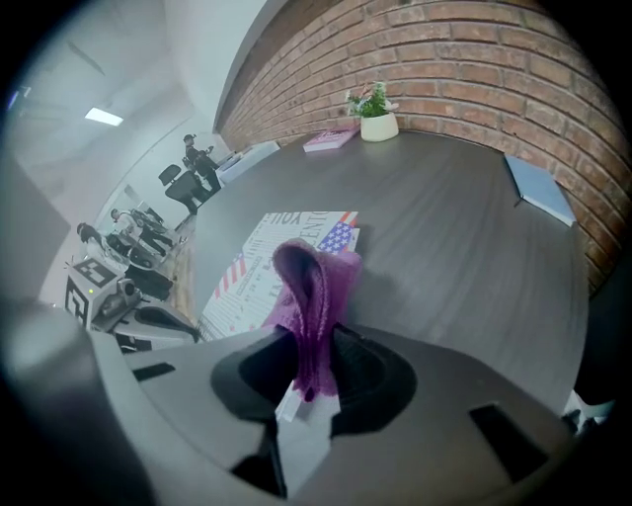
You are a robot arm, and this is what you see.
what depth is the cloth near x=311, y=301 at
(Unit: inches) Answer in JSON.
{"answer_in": 3.6}

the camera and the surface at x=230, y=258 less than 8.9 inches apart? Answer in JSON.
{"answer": false}

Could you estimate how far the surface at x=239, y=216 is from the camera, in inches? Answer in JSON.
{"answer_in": 15.4}

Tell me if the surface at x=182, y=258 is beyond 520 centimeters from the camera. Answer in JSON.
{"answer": false}

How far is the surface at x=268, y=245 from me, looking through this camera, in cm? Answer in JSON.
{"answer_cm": 21.1}

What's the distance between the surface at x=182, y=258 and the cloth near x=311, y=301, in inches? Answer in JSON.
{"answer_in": 124.8}

